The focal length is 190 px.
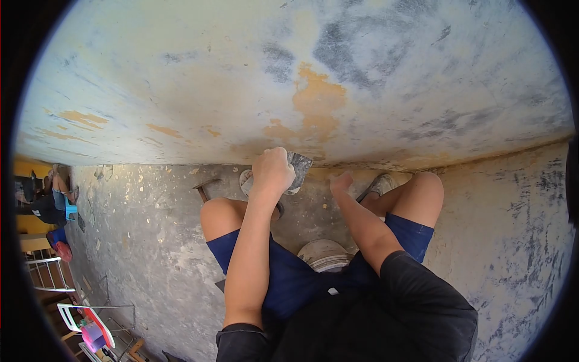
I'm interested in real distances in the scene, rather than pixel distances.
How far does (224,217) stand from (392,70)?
36.8cm

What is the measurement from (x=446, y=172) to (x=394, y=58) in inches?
28.15

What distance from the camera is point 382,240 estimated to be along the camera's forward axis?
1.185ft

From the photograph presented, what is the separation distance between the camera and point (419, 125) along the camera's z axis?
0.907ft

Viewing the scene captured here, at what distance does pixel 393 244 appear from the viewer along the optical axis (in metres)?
0.338

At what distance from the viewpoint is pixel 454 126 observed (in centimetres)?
24.5

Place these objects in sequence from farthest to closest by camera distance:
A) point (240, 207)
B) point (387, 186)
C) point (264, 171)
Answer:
point (387, 186) > point (240, 207) > point (264, 171)

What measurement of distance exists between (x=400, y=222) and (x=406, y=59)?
1.242ft

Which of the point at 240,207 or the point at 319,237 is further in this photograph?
the point at 319,237

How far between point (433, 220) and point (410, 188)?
102 millimetres

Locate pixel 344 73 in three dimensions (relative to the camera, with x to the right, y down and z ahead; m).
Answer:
(0.052, -0.119, 0.174)

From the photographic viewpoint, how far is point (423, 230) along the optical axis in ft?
1.158

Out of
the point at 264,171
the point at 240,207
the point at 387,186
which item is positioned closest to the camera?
the point at 264,171

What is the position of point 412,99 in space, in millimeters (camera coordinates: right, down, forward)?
(158, -112, 201)

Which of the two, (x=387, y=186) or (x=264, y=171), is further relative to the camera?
(x=387, y=186)

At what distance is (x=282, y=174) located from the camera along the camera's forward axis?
33.3 cm

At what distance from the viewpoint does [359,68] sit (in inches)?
6.41

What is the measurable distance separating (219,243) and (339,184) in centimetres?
43.1

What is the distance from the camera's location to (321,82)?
0.641ft

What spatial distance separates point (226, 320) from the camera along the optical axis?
25.7 cm

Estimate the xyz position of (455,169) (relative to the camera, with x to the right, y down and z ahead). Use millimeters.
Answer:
(632, -48, 539)

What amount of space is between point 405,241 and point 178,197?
41.04 inches
